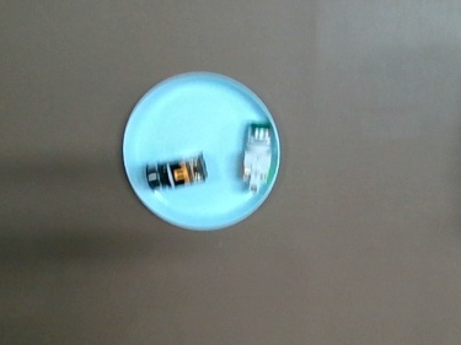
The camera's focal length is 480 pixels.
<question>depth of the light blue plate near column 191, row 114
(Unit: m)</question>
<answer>Around 0.567m</answer>
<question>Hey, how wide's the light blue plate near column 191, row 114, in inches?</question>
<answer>Around 7.3in</answer>
